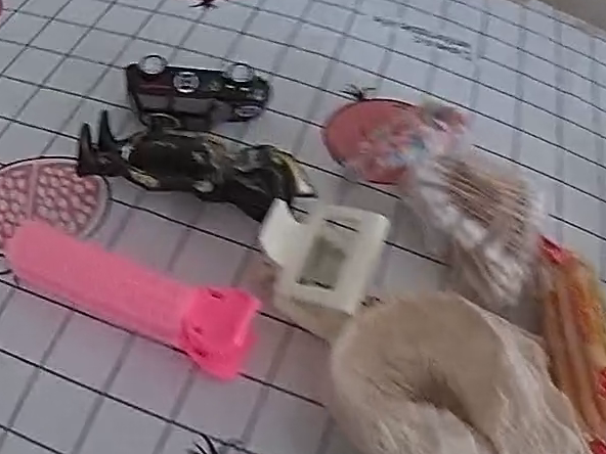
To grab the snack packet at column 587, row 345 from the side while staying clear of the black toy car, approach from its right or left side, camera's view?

right

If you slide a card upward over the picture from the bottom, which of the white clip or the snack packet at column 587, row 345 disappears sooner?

the snack packet

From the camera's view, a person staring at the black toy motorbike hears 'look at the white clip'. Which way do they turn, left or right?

right

